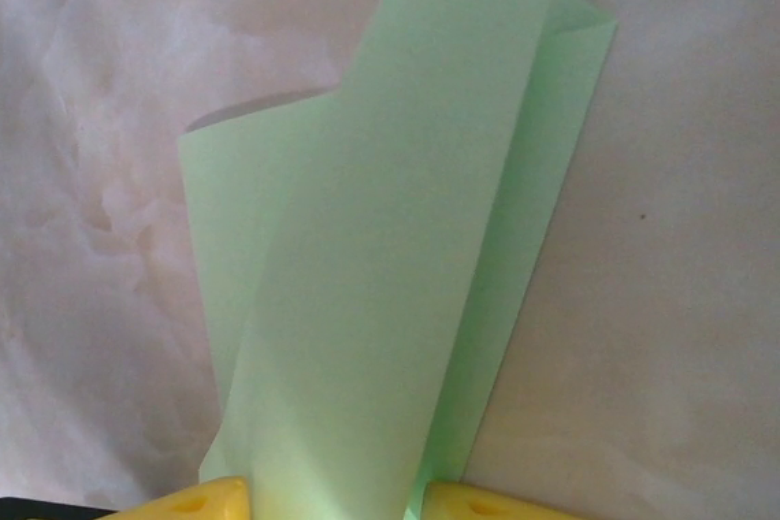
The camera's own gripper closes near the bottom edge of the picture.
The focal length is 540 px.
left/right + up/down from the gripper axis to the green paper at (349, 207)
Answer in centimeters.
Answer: right 0.1 centimeters; up 4.9 centimeters
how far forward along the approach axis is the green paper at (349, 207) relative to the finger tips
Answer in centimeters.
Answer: 1.5 centimeters
